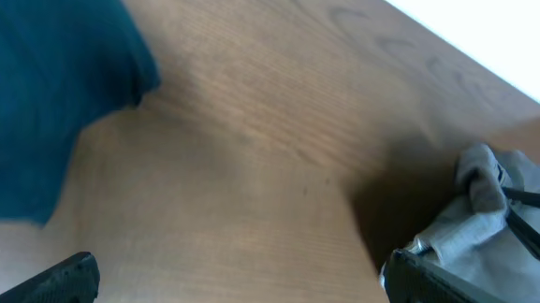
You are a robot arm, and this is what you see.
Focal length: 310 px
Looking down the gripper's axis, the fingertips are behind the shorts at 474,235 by 7 inches.
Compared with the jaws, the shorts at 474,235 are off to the right.
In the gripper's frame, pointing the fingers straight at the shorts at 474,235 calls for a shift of 9 inches right and 5 inches down.
